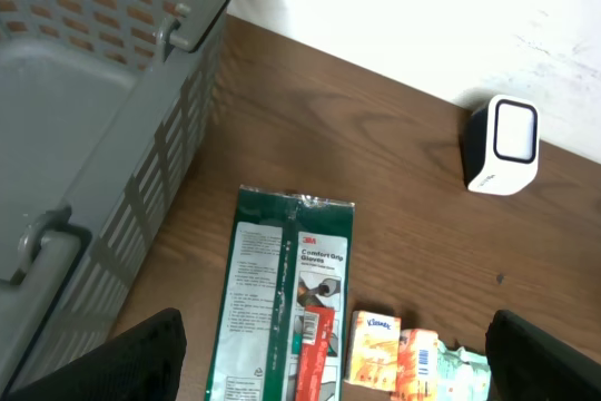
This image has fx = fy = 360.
[request] Quick one: is the package at pixel x=292, y=230 leftward of the tool tip?
[reply] Yep
[request] How far must the end effector move forward until its tips are level with the package at pixel x=292, y=230? Reply in plain English.
[reply] About 29.5 cm, forward only.
